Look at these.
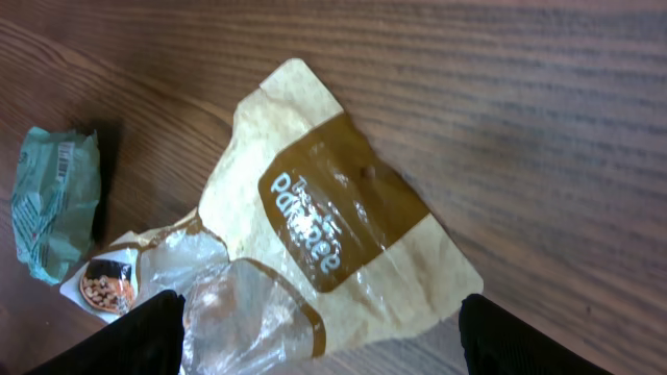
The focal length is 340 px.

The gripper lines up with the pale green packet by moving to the left.
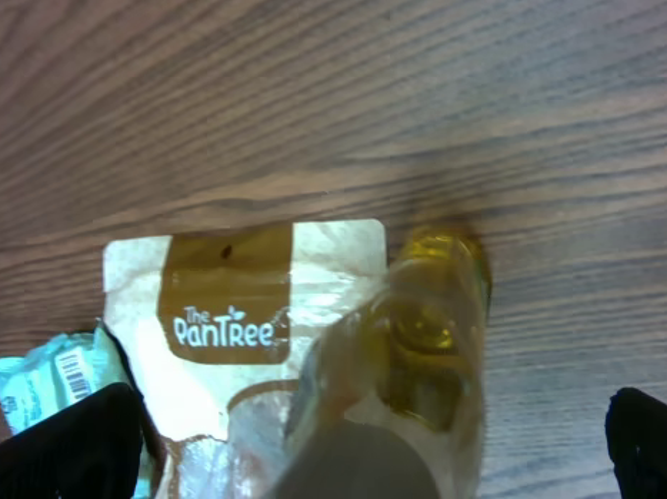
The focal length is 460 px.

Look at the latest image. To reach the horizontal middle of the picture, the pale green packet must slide right.
